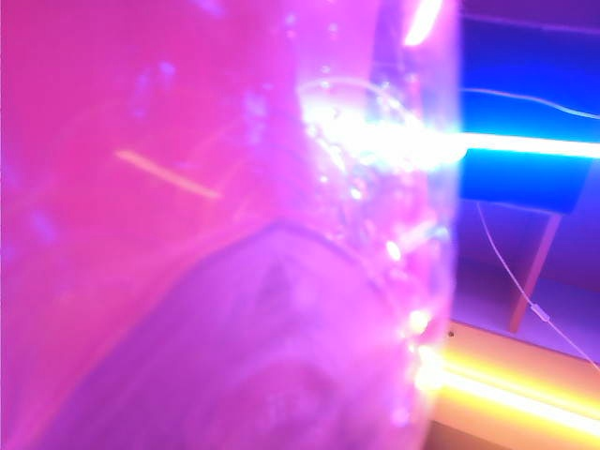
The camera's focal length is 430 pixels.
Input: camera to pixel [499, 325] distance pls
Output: 57.0 in
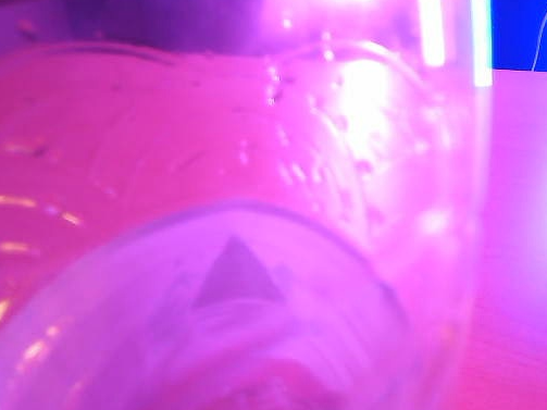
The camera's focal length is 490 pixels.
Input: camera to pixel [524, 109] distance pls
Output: 18.0 in
